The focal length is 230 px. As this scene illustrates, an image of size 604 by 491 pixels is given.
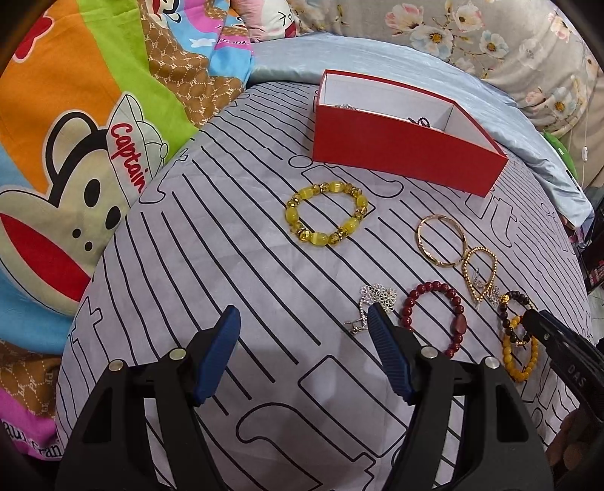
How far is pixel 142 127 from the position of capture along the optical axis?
0.186 metres

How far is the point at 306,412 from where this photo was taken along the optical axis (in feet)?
0.367

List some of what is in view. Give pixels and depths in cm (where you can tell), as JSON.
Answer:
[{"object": "dark red bead bracelet", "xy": [434, 321]}, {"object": "silver flower chain", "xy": [381, 294]}, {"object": "cartoon monkey blanket", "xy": [76, 151]}, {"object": "gold bangle", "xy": [442, 242]}, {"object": "yellow stone bracelet", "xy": [327, 213]}, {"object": "red box", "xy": [404, 155], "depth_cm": 20.8}]

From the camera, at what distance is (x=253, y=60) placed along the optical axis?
39.0cm

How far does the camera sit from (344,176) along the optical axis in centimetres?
22.3

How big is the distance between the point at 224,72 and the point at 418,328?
517 millimetres

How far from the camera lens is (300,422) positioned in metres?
0.108

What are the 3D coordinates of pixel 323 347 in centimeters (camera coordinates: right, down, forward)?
(1.3, 6.4, 13.6)

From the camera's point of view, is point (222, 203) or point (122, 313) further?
point (222, 203)

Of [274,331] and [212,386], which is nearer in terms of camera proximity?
[212,386]

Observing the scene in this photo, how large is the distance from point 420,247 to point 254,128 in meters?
0.240

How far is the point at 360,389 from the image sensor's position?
0.120 m

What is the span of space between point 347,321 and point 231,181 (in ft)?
0.534

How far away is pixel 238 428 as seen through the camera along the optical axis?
10.2cm

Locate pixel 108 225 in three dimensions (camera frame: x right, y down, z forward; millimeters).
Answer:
(-189, -19, 169)

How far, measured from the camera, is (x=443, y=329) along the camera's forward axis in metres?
0.142

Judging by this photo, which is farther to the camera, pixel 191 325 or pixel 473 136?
pixel 473 136

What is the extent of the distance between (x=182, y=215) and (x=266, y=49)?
64.0cm
